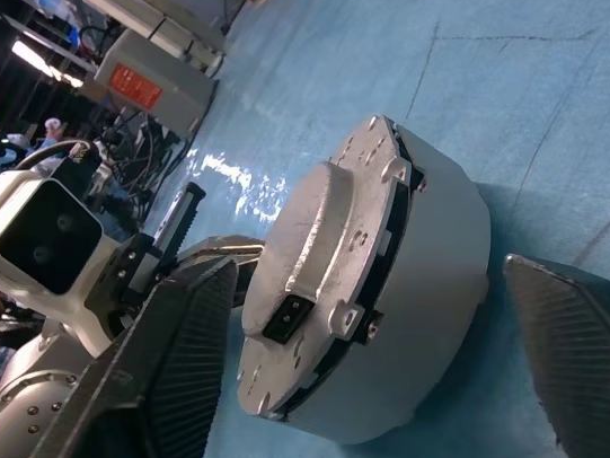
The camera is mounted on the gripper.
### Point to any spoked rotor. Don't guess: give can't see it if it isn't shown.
can't see it

